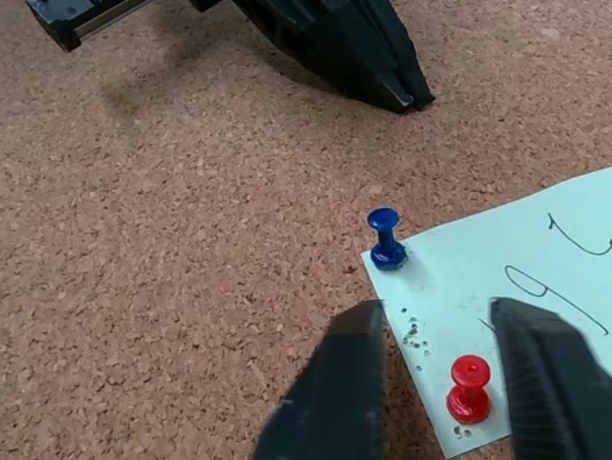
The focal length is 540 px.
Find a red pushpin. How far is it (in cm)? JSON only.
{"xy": [469, 388], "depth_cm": 9.2}
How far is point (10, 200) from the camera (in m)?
0.143
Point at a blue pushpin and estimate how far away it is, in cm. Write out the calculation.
Position in the image: (385, 240)
Edges: (384, 207), (389, 269)
Span in the image = √((389 - 384)² + (269 - 207)²) = 62 px
True span ≈ 1.4 cm
Distance from the camera = focal length · true span / span in the image = 540 · 1.4 / 62 = 12.2 cm
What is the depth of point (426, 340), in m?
0.112
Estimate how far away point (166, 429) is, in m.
0.103
